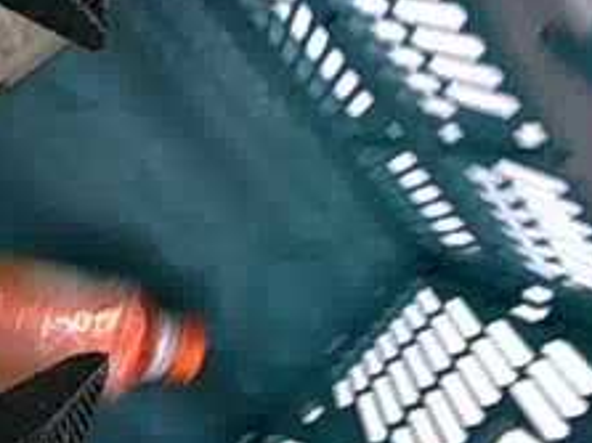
<question>which one closer to camera, the orange bottle at (33,332) or the surface at (415,356)?</question>
<answer>The orange bottle at (33,332).</answer>
